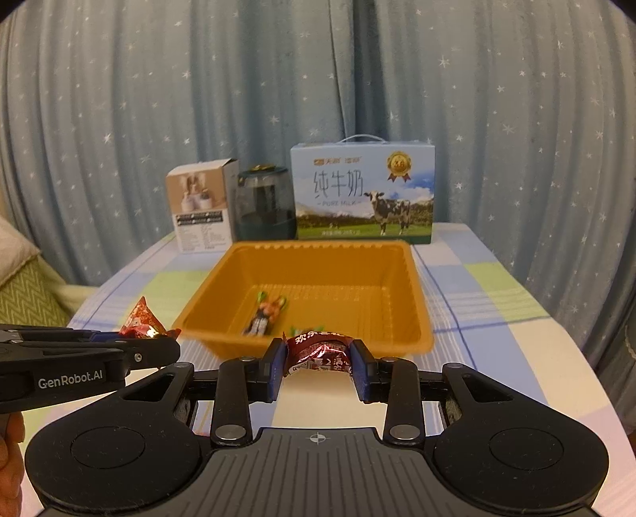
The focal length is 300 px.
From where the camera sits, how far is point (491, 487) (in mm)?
36

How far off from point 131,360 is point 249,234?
47.8 cm

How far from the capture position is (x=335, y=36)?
51.2 centimetres

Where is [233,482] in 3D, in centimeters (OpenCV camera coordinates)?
(-1.5, 3.7, 4.2)

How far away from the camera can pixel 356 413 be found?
26.6 cm

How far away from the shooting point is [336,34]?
508mm

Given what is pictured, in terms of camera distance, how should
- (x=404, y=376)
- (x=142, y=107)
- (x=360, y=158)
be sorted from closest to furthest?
(x=404, y=376)
(x=360, y=158)
(x=142, y=107)

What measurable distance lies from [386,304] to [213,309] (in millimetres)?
234

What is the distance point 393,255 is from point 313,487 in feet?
1.306

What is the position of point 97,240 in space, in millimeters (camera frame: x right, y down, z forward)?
(-860, -135, 919)

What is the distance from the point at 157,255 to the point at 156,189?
301 mm

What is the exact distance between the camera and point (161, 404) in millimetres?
63

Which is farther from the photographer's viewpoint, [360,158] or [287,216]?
[287,216]

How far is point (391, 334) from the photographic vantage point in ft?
1.172

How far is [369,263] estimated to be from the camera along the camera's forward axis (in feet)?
1.414

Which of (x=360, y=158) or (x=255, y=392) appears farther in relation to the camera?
(x=360, y=158)

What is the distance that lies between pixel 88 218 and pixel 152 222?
0.338 metres

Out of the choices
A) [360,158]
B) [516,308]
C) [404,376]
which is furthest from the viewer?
[360,158]

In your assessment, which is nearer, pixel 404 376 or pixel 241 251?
pixel 404 376

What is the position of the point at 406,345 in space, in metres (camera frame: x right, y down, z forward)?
(0.081, 0.064, 0.259)

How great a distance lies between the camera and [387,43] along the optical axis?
1.703 ft

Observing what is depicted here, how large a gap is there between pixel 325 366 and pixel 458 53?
0.801 m

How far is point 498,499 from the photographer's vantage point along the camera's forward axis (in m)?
0.033
